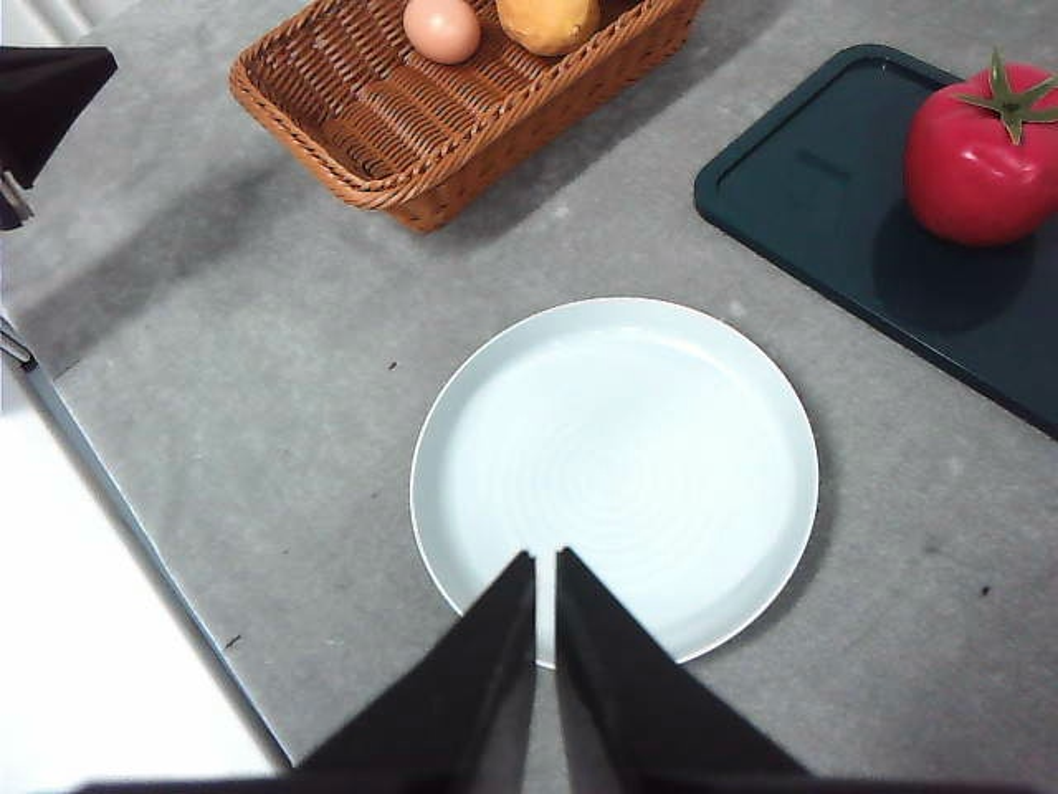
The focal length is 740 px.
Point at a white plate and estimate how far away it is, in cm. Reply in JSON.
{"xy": [625, 430], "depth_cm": 36.4}
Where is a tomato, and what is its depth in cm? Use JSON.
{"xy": [982, 136], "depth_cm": 33.1}
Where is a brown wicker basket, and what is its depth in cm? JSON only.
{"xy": [405, 133], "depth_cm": 49.5}
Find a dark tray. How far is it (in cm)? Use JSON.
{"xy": [805, 189], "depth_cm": 41.6}
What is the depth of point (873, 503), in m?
0.33
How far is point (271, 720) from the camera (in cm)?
33.2
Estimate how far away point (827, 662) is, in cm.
30.1
